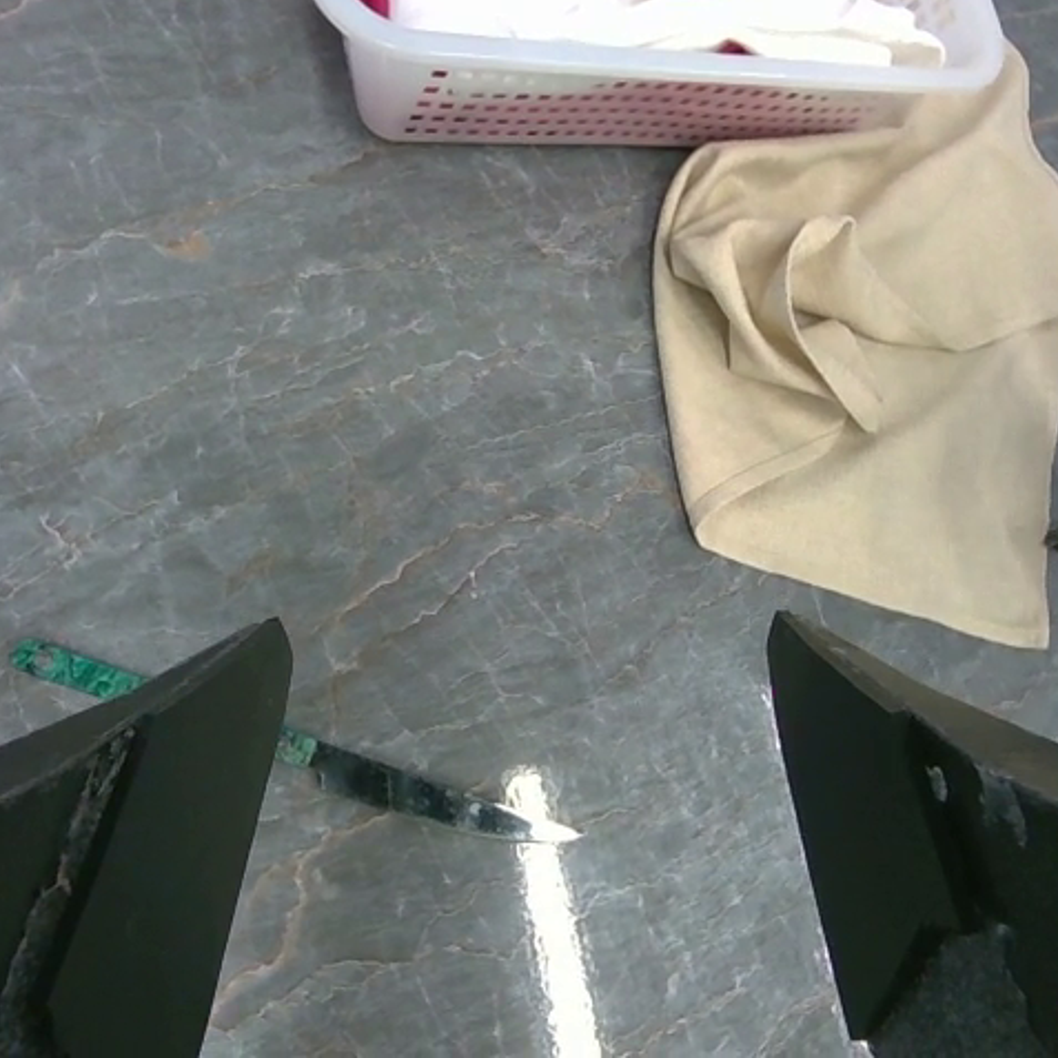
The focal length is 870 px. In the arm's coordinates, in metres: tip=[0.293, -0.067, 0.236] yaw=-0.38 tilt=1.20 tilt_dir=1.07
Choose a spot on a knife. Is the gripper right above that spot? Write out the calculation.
Knife: at (373, 781)
Spot straight below the gripper: (368, 733)
Error right in the picture ≈ 0.003 m
Error up in the picture ≈ -0.019 m
Picture right, in the arm's axes = (cos(yaw), sin(yaw)) = (cos(-0.38), sin(-0.38)) = (0.929, -0.371)
Picture up, in the arm's axes = (-sin(yaw), cos(yaw)) = (0.371, 0.929)
Move = error right × picture right + error up × picture up = 0.003 × (0.929, -0.371) + (-0.019) × (0.371, 0.929) = (-0.004, -0.019) m
Target = tip + move = (0.293, -0.067) + (-0.004, -0.019) = (0.289, -0.086) m
Distance to move = √((-0.004)² + (-0.019)²) = 0.019 m
Lined up (within 0.02 m)? 0.019 < 0.02, so yes
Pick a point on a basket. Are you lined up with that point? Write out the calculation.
Basket: at (426, 87)
Spot straight below the gripper: (368, 733)
Error right in the picture ≈ 0.001 m
Error up in the picture ≈ 0.258 m
Picture right, in the arm's axes = (cos(yaw), sin(yaw)) = (cos(-0.38), sin(-0.38)) = (0.929, -0.371)
Picture up, in the arm's axes = (-sin(yaw), cos(yaw)) = (0.371, 0.929)
Move = error right × picture right + error up × picture up = 0.001 × (0.929, -0.371) + 0.258 × (0.371, 0.929) = (0.097, 0.239) m
Target = tip + move = (0.293, -0.067) + (0.097, 0.239) = (0.390, 0.172) m
Distance to move = √(0.097² + 0.239²) = 0.258 m
Lined up (within 0.02 m)? 0.258 ≥ 0.02, so no
